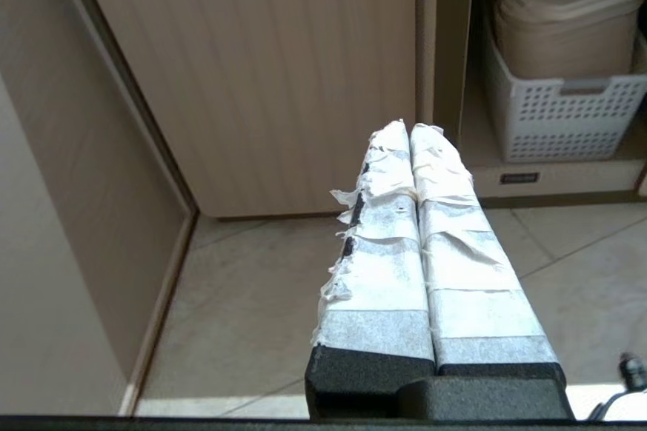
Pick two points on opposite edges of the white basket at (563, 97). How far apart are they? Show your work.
Physical size: about 26.2 cm
Opposite edges: (488, 91), (639, 104)
Apparent size = sqrt((639 - 488)^2 + (104 - 91)^2) = 152 px
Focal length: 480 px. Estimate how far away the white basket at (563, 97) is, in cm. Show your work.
Distance = focal length * physical size / apparent size = 480 * 26.2 / 152 = 82.7 cm
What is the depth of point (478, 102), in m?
1.04
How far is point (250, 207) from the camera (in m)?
0.92
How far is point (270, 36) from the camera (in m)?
0.65
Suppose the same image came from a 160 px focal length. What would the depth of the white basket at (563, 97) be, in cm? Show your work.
Distance = focal length * physical size / apparent size = 160 * 26.2 / 152 = 27.6 cm
